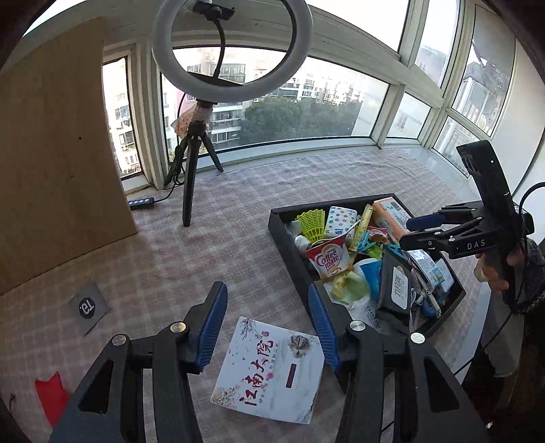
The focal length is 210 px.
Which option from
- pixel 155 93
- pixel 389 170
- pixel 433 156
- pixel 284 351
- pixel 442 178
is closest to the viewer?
pixel 284 351

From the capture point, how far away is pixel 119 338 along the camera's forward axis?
0.201 ft

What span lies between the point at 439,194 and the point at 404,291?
2.205ft

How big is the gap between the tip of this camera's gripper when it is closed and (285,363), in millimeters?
147

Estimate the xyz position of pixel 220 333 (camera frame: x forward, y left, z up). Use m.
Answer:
(0.259, 0.068, -0.140)

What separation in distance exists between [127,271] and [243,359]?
237mm

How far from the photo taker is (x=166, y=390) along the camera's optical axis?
0.04 metres

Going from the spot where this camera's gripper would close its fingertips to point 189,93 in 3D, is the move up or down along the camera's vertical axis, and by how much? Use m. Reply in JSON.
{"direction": "up", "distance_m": 0.240}

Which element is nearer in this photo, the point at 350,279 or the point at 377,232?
the point at 350,279

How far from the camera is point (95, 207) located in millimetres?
263

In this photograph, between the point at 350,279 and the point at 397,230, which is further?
the point at 397,230

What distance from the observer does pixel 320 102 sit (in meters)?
0.55

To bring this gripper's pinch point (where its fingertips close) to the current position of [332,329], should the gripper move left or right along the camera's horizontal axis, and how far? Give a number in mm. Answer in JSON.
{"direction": "right", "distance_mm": 27}

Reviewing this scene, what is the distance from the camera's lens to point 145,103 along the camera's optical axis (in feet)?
0.88

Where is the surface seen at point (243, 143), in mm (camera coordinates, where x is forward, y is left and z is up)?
(537, 71, 241)

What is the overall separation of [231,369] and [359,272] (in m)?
0.23

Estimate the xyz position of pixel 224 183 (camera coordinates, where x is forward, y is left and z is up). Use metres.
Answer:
(0.464, 0.102, 0.110)

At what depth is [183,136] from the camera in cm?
31.3

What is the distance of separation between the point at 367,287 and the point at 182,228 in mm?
330

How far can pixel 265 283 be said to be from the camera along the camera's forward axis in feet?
1.05

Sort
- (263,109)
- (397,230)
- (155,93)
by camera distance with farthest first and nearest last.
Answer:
(263,109) → (397,230) → (155,93)

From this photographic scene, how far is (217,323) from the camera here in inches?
3.79

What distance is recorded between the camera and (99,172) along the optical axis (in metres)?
0.24

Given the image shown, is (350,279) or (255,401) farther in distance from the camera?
(350,279)

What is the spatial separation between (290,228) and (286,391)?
0.26 metres

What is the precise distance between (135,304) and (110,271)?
85mm

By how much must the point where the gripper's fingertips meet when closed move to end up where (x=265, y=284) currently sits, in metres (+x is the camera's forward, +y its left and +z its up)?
(0.187, 0.006, -0.048)
